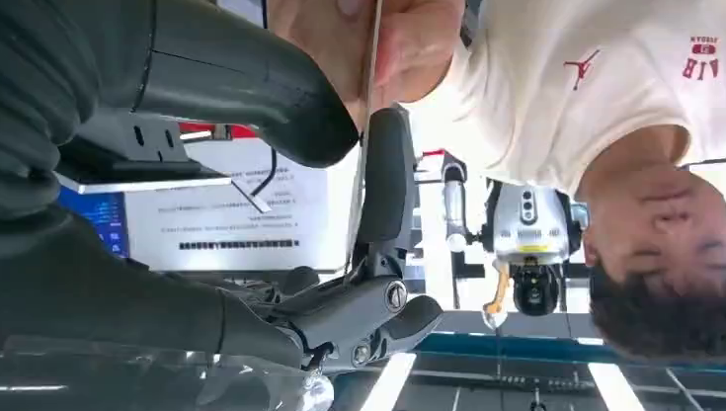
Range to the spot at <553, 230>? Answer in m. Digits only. 1.73
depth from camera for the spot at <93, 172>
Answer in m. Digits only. 0.89
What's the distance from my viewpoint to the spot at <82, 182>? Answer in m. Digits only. 0.83
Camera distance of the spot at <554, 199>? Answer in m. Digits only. 1.73
